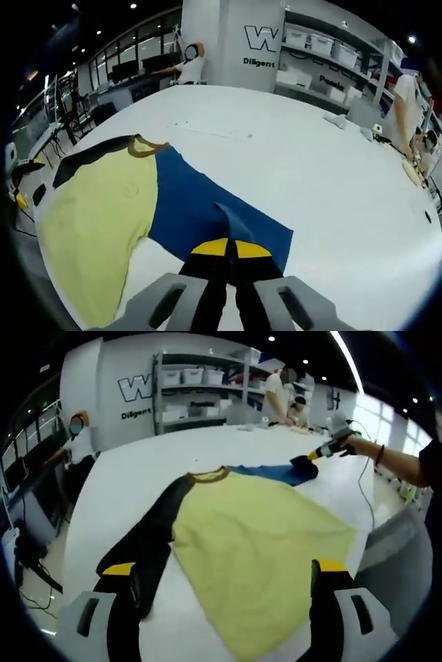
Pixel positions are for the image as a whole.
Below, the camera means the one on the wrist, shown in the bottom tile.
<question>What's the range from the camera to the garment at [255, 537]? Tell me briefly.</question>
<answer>0.254 m, roughly.</answer>
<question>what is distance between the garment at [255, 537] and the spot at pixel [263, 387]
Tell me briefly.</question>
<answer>Around 3.241 m, point to point.</answer>
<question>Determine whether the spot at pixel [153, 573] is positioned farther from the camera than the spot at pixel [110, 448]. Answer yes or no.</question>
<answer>no</answer>
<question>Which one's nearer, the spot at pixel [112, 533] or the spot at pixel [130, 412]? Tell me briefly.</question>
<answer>It's the spot at pixel [112, 533].</answer>
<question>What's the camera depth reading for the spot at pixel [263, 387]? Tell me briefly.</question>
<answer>It's about 2.359 m away.</answer>
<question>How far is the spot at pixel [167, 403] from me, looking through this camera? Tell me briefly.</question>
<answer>Around 2.104 m.</answer>
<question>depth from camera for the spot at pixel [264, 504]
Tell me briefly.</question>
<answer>Its depth is about 0.332 m.</answer>
